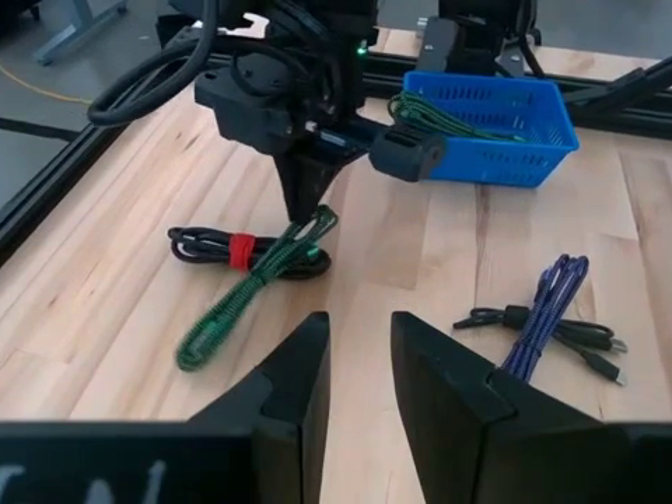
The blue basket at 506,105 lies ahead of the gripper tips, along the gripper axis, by 0.405 m.
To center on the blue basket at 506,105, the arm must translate right.
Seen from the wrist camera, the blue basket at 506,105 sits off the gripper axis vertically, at 0.042 m up.
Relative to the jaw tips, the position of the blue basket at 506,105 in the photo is higher.
